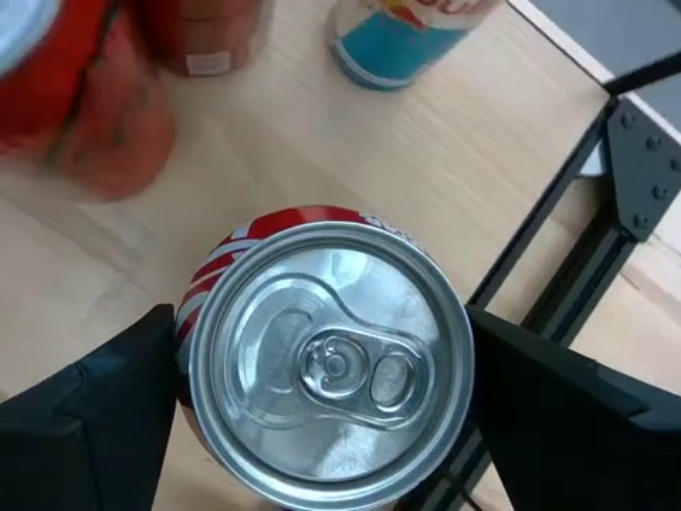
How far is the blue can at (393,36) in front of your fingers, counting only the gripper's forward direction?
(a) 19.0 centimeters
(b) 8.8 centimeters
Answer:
b
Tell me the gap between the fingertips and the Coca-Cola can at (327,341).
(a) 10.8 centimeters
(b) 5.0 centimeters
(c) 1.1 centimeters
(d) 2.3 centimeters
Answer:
d
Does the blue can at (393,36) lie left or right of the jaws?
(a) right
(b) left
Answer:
a
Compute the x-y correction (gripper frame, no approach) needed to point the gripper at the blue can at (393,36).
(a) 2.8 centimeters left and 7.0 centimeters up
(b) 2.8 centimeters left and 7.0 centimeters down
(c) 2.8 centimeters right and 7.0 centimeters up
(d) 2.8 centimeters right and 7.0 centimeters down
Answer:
c
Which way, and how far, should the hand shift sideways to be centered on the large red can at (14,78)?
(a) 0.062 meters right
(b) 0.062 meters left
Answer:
b
